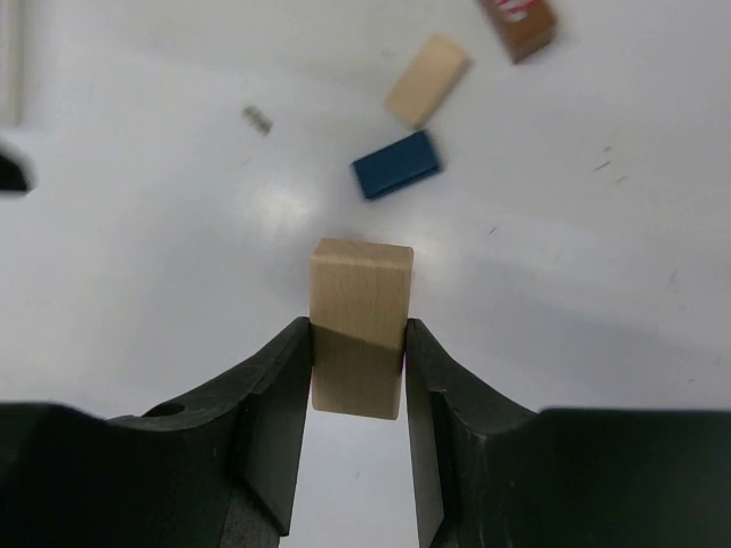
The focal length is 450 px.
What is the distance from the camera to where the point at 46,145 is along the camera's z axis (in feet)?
1.370

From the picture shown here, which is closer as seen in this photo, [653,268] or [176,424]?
[176,424]

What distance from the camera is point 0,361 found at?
443 millimetres

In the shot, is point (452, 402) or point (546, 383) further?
point (546, 383)

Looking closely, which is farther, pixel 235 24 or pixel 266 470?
pixel 235 24

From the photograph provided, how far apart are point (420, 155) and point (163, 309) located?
25.5 centimetres

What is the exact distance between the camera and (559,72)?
0.296 metres

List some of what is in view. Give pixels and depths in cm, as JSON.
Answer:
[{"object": "pale block", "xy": [361, 325], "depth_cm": 13.3}]

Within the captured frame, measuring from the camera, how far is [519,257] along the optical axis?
30.7cm

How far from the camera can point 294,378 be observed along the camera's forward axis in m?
0.107

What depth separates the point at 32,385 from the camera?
433mm

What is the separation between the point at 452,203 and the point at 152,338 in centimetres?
28.2

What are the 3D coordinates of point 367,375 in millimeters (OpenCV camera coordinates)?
(-3, 32, 140)

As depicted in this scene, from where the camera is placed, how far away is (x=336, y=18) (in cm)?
33.7

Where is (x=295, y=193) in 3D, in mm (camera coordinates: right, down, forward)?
(-63, -60, 350)

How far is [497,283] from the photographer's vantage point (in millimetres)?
311

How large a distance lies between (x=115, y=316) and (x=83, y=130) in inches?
6.80

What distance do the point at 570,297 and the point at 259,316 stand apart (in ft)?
0.766
